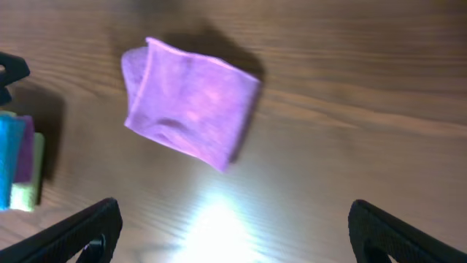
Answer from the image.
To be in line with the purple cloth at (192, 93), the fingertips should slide 1.9 inches to the left.
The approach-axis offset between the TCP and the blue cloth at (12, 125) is 8.9 inches.
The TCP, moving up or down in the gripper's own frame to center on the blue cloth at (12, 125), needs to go 2.3 inches down.
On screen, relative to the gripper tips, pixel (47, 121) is higher.
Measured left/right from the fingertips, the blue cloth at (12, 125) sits 12.1 inches to the left.
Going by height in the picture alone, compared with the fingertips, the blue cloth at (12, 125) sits higher.
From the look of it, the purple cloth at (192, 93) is 11.3 inches from the camera.
